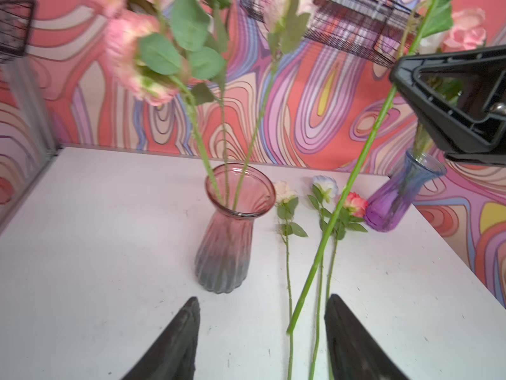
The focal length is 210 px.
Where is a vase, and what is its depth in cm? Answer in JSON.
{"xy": [224, 251], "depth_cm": 32.8}
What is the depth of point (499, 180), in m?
0.625
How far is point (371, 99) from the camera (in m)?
0.707
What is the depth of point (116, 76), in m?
0.201
